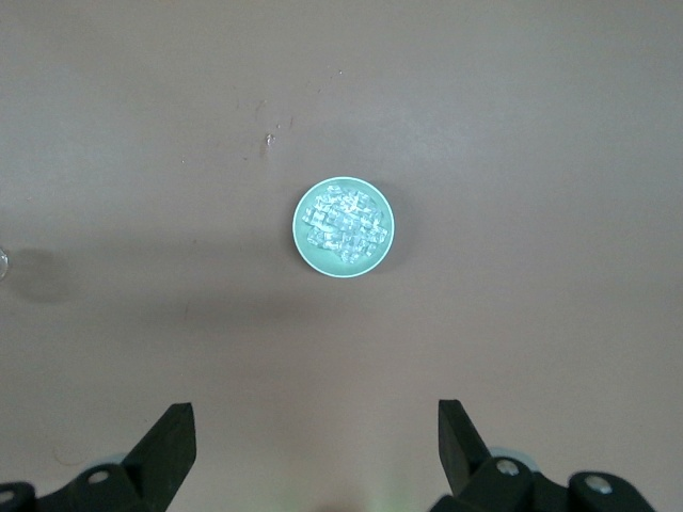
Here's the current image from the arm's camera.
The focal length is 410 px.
How far to go forward till I'm level with the bowl at <323, 260>?
A) 0.80 metres
B) 0.22 metres
C) 0.42 metres
D) 0.12 metres
Answer:
C
Are you pointing at the bowl at <323, 260> closely enough that the miss is under 0.036 metres?
A) Yes
B) No
Answer:
A
